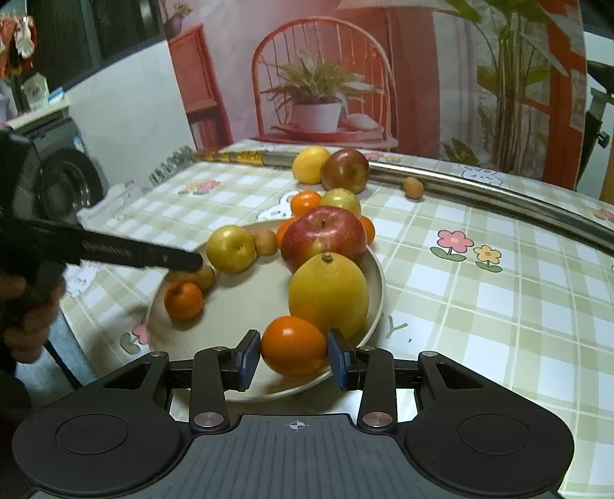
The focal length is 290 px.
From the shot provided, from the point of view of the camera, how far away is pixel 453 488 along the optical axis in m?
0.034

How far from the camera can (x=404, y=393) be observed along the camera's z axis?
0.156 m

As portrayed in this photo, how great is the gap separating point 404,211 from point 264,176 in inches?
9.81

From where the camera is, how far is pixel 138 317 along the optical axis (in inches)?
10.47

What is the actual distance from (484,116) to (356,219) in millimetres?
561

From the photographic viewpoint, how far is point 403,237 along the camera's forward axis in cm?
29.0

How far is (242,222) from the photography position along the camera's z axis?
1.195 feet

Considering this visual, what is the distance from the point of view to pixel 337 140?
2.400ft

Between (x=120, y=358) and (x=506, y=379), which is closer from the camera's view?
(x=506, y=379)

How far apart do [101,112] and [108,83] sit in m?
0.168

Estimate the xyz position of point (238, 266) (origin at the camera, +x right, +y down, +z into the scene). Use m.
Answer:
(-0.053, -0.002, 0.266)

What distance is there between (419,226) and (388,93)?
1.573 ft

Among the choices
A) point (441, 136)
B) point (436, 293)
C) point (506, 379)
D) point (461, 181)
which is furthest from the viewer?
point (441, 136)

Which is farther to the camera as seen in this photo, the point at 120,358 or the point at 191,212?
the point at 191,212

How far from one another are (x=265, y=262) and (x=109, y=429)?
0.789 ft

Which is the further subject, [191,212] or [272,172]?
[272,172]

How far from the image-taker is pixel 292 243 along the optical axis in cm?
22.5

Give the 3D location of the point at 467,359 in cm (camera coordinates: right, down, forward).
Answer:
(12.3, 6.4, 17.1)

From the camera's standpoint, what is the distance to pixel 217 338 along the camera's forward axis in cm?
22.3

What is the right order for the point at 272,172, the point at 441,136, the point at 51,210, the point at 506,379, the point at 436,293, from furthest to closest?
the point at 51,210
the point at 441,136
the point at 272,172
the point at 436,293
the point at 506,379

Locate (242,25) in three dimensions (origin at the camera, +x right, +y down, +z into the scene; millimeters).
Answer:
(-149, -692, 589)

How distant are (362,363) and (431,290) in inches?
6.34

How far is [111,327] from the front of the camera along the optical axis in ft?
0.852
